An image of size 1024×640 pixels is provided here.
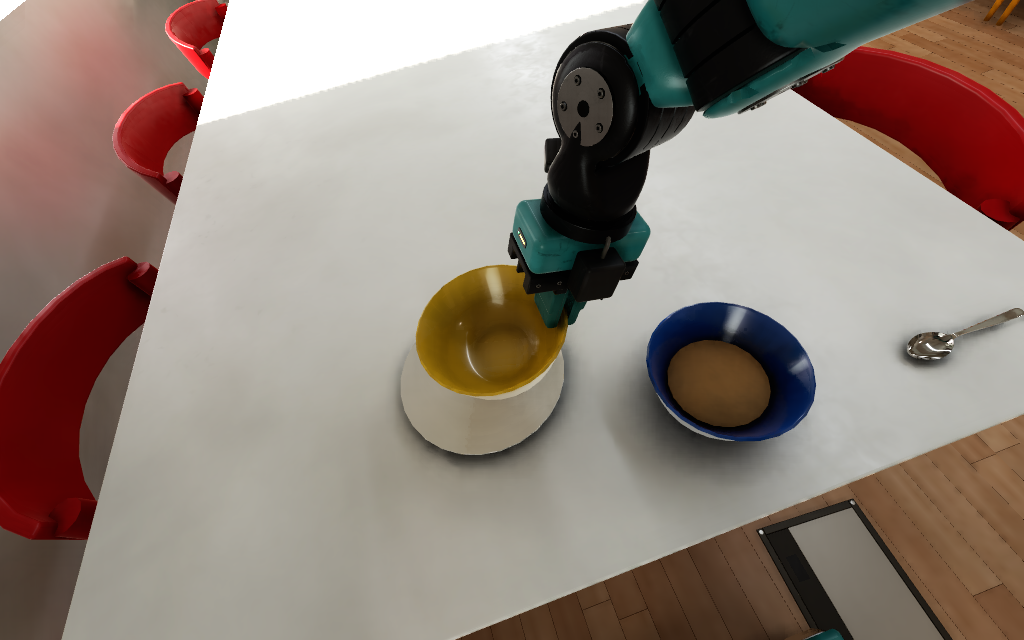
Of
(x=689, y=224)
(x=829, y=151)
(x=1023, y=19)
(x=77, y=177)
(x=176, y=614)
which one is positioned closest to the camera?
(x=176, y=614)

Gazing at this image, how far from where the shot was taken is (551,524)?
15.15 inches

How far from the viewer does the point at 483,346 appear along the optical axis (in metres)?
0.432

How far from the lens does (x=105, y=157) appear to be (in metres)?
1.247

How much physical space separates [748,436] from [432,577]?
1.015 feet

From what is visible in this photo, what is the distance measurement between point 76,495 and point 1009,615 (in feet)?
5.490

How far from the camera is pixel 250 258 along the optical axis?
2.175ft

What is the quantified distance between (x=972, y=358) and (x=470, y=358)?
19.92 inches

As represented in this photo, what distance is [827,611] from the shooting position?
34.73 inches

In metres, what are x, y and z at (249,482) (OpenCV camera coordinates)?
(-0.292, 0.181, 0.453)

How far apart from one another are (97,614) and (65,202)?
3.917 feet

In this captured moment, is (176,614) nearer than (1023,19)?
Yes

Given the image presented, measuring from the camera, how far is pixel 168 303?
63.4 centimetres

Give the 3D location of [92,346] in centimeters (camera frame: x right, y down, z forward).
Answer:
(-68.2, 4.3, 66.2)

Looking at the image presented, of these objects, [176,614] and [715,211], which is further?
[715,211]

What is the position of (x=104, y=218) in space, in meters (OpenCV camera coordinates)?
(-1.181, -0.294, 1.181)

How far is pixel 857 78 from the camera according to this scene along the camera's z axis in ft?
2.258

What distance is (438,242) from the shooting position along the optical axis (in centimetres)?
61.7

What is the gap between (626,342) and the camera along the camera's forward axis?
0.477m

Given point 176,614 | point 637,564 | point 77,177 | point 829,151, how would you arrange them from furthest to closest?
point 77,177, point 829,151, point 176,614, point 637,564

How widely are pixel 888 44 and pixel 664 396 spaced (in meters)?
2.696

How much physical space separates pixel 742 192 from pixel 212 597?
0.786m

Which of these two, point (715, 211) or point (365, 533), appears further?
point (715, 211)
